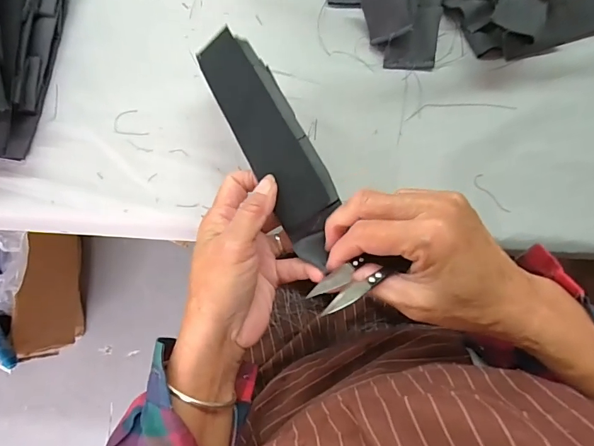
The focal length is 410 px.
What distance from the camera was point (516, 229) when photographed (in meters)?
0.378

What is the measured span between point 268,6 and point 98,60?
0.181 m

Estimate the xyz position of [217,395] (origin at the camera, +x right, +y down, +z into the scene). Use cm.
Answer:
(-5.2, 11.2, 26.6)

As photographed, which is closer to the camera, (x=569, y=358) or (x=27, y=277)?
(x=569, y=358)

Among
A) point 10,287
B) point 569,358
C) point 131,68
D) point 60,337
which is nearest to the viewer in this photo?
point 569,358

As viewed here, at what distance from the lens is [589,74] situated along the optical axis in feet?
1.292

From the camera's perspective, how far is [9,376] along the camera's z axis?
110.4cm

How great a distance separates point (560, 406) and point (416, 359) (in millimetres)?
128

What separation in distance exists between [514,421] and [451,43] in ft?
1.106

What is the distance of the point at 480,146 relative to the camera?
38.8 centimetres

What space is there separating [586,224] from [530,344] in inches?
7.19

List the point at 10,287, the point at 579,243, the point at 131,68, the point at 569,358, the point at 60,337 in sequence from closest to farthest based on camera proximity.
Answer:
the point at 569,358
the point at 579,243
the point at 131,68
the point at 10,287
the point at 60,337

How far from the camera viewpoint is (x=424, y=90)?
39.1 cm

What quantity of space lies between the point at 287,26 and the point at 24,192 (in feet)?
1.011

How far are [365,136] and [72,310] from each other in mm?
950

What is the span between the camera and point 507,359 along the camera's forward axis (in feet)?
1.062

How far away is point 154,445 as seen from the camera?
0.250 meters

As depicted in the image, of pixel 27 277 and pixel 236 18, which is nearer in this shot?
pixel 236 18

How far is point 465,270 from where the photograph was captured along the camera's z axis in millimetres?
232

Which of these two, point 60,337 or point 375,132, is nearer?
point 375,132

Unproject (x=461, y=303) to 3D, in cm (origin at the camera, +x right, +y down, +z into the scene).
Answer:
(9.2, 4.5, 23.9)

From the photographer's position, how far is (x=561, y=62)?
1.294 ft

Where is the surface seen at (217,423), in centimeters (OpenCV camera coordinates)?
(-5.2, 13.1, 26.9)
